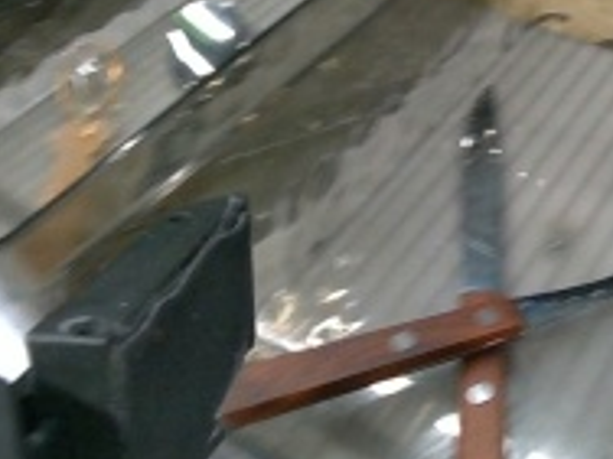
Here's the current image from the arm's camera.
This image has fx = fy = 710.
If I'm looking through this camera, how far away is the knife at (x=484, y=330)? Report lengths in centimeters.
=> about 21.8 centimeters
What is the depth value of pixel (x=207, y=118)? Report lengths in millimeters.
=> about 228 millimeters
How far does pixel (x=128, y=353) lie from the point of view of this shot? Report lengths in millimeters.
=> about 67 millimeters
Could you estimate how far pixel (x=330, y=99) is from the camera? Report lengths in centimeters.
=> about 24.6 centimeters
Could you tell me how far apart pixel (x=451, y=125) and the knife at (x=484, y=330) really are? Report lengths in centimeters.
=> about 10.9 centimeters
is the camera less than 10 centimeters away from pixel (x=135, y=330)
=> yes
